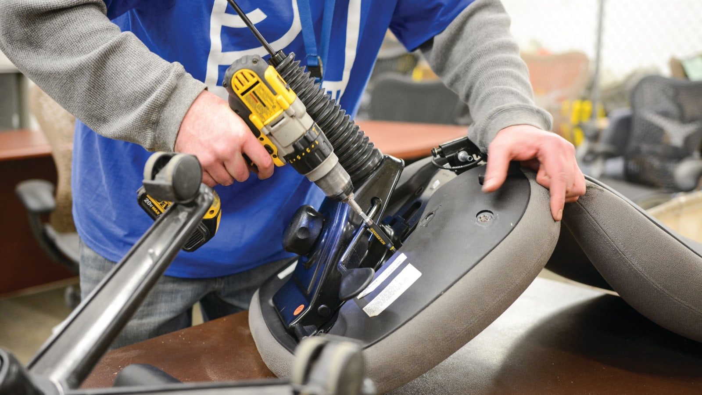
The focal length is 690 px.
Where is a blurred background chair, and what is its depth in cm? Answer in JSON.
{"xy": [51, 195], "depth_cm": 191.8}
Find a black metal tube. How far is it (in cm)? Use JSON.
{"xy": [117, 296], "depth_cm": 64.1}
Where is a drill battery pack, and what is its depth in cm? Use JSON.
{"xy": [202, 228], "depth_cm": 87.4}
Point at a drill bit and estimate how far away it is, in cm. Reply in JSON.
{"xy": [370, 224], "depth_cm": 85.4}
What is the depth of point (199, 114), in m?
0.792
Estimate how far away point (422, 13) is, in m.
1.095
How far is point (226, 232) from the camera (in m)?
1.051
